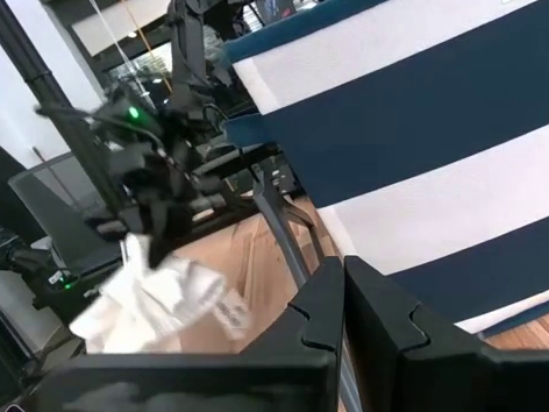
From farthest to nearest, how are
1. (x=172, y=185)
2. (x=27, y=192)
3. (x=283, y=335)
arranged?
(x=27, y=192) → (x=172, y=185) → (x=283, y=335)

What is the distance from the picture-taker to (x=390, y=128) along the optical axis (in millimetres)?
179

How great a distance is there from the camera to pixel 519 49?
6.24 inches

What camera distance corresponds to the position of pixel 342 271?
9.1 cm

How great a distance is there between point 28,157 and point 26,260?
3022 millimetres

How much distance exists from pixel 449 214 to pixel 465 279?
43 millimetres

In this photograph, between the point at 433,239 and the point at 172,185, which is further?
the point at 172,185

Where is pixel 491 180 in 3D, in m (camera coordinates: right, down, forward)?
(0.112, -0.013, 0.185)

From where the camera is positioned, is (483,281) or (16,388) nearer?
(483,281)

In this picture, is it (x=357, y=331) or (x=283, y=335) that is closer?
(x=283, y=335)

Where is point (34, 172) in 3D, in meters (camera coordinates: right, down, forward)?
(-1.772, -0.246, 2.962)

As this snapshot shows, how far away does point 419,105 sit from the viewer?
0.17 m

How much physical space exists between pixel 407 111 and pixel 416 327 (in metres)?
0.14

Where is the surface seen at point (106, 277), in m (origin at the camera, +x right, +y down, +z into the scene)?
(-0.383, 0.165, 0.905)

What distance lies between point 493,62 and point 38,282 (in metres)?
1.00

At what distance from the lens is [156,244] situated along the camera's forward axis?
43.3 centimetres

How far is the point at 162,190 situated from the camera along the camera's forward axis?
468 mm

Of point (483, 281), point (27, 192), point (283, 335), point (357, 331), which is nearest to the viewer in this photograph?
point (283, 335)

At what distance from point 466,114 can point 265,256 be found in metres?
0.47

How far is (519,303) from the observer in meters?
0.21

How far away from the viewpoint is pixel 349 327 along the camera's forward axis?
0.290 ft

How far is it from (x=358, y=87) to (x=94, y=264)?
0.96m

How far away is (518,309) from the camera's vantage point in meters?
0.21
